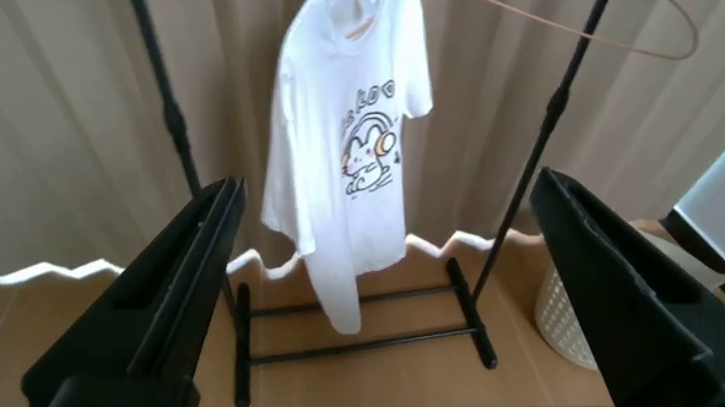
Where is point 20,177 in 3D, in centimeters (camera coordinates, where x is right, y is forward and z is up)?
(-90.4, 104.6, 7.0)

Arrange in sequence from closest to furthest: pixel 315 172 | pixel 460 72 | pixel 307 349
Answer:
pixel 315 172 < pixel 460 72 < pixel 307 349

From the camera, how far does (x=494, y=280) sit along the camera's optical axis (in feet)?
4.843

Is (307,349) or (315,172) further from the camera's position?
(307,349)

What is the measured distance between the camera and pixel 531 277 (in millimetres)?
1495

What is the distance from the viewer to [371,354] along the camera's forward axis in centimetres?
125.2

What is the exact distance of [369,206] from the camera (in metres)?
0.909

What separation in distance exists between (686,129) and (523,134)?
58.5 cm

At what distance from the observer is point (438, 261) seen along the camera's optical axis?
151.6 centimetres

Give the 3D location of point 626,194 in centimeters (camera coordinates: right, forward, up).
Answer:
(101.5, 151.9, 3.5)

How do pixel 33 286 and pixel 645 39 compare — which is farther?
pixel 33 286

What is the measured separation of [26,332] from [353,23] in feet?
4.564

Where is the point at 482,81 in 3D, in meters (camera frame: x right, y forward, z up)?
(0.307, 1.008, 0.308)

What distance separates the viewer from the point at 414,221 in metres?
1.439

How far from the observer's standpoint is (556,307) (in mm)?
1176

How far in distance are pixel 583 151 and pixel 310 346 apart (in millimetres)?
1089

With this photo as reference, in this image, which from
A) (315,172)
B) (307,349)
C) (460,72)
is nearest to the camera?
(315,172)

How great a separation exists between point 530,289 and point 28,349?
65.01 inches

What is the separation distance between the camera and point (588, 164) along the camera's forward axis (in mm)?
1364

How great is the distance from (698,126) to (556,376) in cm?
94.1

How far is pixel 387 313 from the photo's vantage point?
4.429ft

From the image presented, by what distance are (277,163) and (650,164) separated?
1.438 metres
